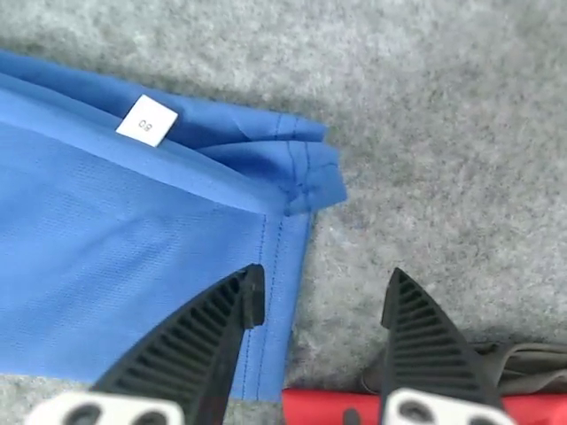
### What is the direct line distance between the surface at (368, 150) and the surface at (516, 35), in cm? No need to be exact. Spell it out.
seven centimetres

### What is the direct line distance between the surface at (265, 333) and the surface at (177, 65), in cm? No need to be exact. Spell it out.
twelve centimetres

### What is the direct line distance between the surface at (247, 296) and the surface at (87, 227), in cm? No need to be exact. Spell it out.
nine centimetres

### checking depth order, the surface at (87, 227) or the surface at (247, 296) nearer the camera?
the surface at (247, 296)

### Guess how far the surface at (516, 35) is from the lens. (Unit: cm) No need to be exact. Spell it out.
fifteen centimetres

